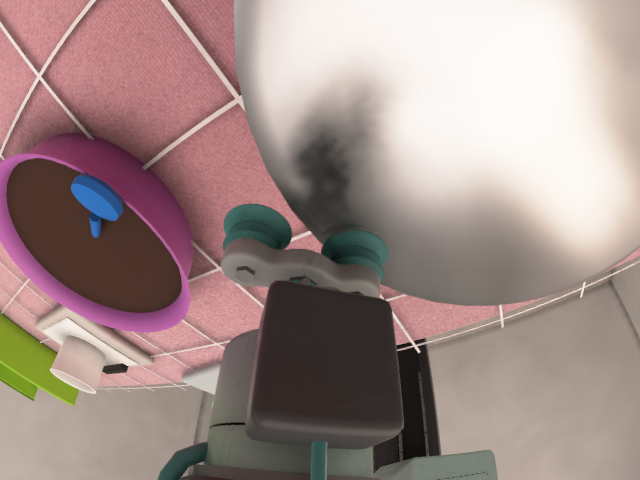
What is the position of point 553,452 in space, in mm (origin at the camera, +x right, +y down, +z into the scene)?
(1271, 1157, 1173)

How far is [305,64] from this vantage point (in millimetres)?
95

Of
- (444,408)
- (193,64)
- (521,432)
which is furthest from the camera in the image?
(444,408)

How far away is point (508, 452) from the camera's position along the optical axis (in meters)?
1.32

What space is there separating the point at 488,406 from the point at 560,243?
6.367ft

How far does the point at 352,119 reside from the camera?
10.8 centimetres

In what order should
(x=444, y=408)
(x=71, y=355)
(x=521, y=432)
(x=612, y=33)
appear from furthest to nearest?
1. (x=444, y=408)
2. (x=521, y=432)
3. (x=71, y=355)
4. (x=612, y=33)

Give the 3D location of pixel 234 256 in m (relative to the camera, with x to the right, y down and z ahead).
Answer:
(-0.034, 0.007, 0.126)

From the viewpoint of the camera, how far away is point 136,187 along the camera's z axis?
26.1cm

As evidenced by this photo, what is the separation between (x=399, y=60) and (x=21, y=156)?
0.31 m

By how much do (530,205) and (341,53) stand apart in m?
0.11

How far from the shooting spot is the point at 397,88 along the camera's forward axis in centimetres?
9.9

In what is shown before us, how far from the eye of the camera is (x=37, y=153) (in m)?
0.21

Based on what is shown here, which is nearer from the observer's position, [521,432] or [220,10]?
[220,10]

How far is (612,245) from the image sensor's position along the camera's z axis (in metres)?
0.14

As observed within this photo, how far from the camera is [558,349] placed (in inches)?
60.46

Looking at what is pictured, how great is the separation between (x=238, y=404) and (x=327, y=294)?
0.04 m

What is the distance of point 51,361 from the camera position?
685mm

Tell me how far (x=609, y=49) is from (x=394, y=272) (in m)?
0.15

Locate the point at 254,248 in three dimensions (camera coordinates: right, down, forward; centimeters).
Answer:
(-2.6, 0.3, 12.8)

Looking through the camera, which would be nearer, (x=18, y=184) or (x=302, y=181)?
(x=302, y=181)

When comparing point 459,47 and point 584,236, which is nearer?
point 459,47

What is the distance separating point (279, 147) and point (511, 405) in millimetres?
2049
